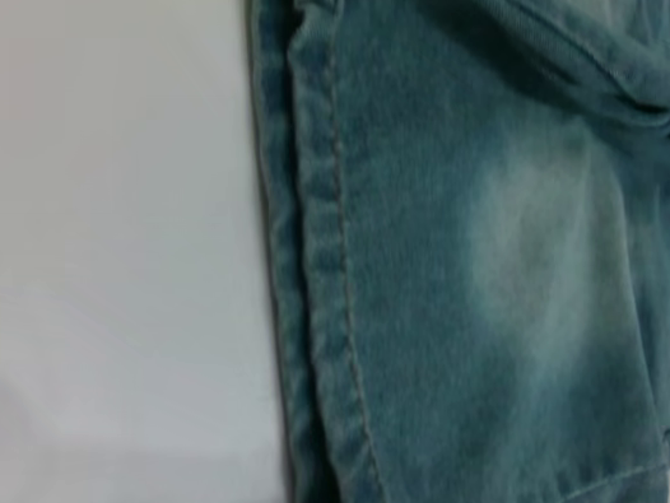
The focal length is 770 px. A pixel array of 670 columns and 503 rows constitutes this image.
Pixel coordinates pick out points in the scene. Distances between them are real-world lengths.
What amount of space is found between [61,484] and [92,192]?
52mm

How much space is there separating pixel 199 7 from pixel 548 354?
18.4 cm

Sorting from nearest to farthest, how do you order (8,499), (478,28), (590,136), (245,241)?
(8,499) → (245,241) → (478,28) → (590,136)

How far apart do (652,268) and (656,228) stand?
0.075ft

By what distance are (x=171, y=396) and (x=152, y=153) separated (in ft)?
0.160

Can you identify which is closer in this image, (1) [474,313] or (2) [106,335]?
(2) [106,335]

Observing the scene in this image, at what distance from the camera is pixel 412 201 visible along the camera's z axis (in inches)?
8.69

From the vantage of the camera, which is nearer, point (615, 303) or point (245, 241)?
point (245, 241)

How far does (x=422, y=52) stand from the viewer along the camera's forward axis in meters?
0.229

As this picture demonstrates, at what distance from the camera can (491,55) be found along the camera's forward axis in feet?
0.842

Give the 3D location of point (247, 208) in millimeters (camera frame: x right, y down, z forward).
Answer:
(-20, -10, 174)

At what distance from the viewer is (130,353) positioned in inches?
5.77

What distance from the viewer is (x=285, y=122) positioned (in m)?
0.182

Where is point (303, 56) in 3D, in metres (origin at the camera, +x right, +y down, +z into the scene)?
(-0.007, -0.046, 0.183)

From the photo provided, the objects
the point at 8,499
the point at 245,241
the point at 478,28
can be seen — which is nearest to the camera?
the point at 8,499

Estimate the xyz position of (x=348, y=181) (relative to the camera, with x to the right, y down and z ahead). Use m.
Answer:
(0.003, -0.018, 0.197)

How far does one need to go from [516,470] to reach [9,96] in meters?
0.198

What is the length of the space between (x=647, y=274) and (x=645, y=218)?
0.092 feet

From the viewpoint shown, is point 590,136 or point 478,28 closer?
point 478,28

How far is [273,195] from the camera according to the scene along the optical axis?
179mm

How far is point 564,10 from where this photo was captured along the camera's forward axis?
9.69 inches

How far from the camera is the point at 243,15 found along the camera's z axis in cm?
17.6

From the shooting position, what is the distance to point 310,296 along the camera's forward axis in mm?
184
